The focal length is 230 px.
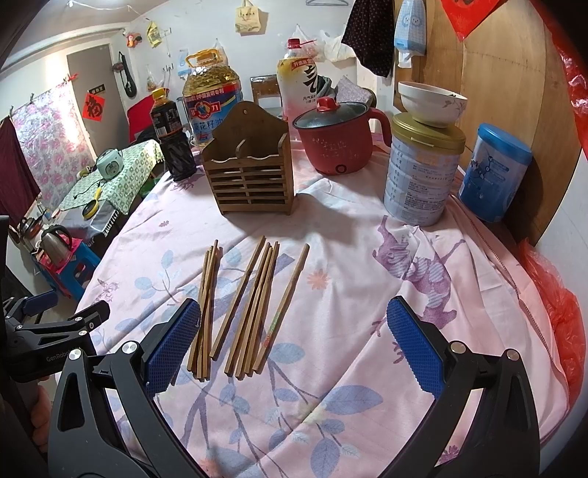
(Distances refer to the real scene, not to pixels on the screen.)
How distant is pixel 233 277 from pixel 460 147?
0.396 metres

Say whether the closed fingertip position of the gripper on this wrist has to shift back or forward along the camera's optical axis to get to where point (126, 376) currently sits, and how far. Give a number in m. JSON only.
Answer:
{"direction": "back", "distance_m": 0.081}

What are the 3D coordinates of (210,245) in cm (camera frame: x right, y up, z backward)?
(-14.5, -1.8, -37.2)

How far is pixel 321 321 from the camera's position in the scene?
265 millimetres

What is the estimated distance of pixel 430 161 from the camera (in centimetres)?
27.7

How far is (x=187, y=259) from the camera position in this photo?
0.353 metres

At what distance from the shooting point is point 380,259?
12.65 inches

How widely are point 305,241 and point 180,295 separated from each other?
214mm

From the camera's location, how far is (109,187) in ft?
3.972

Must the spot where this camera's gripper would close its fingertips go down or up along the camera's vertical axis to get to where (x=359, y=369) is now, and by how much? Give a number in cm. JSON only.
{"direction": "down", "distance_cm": 11.3}

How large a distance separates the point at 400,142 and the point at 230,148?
0.958ft

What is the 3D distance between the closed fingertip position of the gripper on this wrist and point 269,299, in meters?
0.175

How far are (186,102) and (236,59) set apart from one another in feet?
6.865

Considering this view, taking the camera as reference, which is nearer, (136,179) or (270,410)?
(270,410)

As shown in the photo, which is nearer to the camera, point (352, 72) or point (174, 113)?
point (174, 113)

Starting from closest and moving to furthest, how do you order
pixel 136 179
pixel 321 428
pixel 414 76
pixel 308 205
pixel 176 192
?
pixel 321 428, pixel 308 205, pixel 176 192, pixel 414 76, pixel 136 179

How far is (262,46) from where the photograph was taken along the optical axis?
175.4cm

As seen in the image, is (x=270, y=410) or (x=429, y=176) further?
(x=429, y=176)

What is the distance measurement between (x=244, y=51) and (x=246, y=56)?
2.30 inches

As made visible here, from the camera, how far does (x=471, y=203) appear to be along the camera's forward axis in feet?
1.154

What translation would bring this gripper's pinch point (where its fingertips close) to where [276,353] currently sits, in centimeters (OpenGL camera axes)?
(-2.2, -10.2, -10.9)

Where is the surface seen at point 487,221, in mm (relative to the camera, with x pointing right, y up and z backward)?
(390, 29, -333)

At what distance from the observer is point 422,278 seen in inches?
11.26

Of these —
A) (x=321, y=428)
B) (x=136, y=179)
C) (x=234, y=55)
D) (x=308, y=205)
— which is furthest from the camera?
(x=234, y=55)

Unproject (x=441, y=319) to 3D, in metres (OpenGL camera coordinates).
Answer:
(0.188, -0.108, -0.232)

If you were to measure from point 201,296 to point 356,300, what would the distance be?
0.710 feet

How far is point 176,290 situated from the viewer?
12.18 inches
